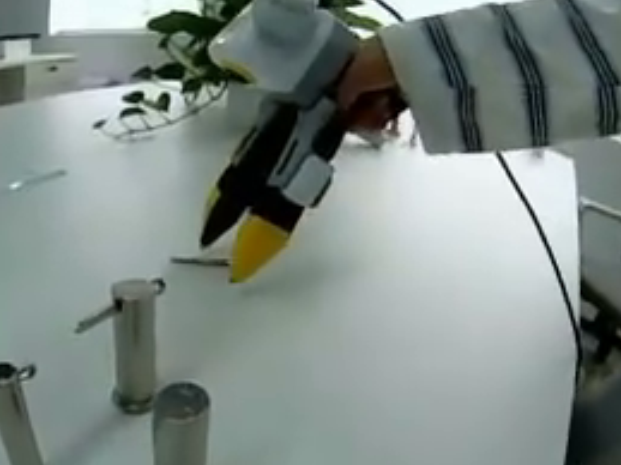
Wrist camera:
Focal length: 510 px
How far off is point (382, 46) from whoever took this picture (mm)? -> That's 311 millimeters.
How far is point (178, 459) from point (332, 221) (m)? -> About 0.378 meters apart.
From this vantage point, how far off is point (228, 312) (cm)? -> 32.4 centimeters or so.
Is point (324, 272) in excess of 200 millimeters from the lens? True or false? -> True.
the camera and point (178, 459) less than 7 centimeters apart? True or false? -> False.
